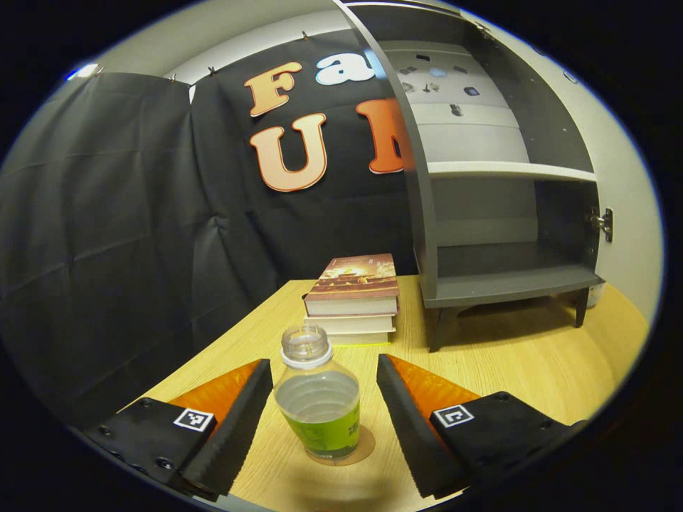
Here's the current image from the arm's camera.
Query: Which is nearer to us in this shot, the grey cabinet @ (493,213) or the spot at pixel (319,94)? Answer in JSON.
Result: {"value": "grey cabinet @ (493,213)"}
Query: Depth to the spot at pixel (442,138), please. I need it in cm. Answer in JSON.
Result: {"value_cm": 46.8}
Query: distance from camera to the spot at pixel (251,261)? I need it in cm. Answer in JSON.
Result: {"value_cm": 89.0}
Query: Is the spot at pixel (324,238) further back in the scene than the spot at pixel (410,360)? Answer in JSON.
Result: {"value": true}
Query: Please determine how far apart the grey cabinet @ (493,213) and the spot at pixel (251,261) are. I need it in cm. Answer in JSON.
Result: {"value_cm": 87.3}
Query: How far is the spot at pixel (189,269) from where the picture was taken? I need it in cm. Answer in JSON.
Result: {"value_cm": 71.4}
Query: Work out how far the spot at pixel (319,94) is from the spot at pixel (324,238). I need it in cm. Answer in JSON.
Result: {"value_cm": 60.9}
